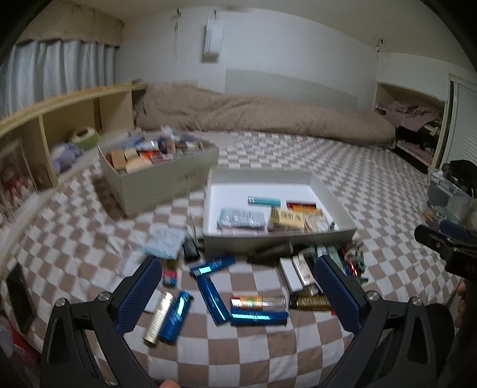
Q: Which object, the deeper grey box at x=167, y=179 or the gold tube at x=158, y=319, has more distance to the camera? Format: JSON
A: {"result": "deeper grey box"}
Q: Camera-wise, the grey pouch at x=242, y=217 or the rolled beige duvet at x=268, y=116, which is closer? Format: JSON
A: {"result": "grey pouch"}
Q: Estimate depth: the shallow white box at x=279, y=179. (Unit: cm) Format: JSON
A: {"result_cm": 54.1}
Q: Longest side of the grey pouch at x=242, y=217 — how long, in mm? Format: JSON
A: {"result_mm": 100}
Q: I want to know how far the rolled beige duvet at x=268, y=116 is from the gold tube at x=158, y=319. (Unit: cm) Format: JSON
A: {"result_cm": 111.5}
